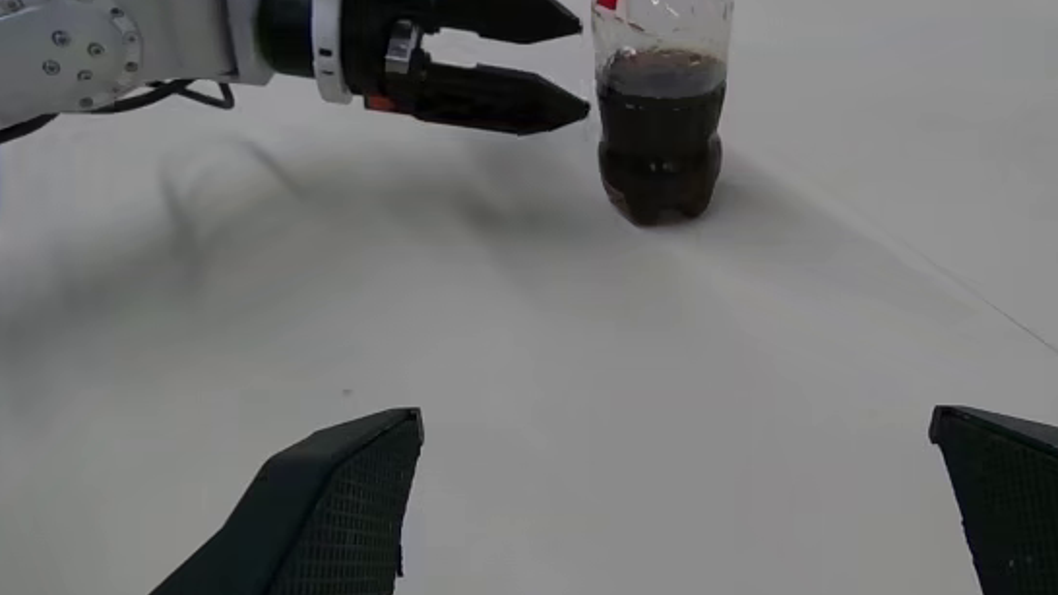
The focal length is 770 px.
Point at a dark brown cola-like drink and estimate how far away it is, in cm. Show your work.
Location: (659, 97)
Edges: (661, 51), (661, 223)
Size in pixels = 223 − 51 = 172 px
Actual size ≈ 8.0 cm
Distance from the camera = focal length × actual size ÷ size in pixels = 770 × 8.0 ÷ 172 = 35.8 cm
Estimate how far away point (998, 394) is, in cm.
28.7
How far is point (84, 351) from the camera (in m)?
0.33
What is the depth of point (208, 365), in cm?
31.9
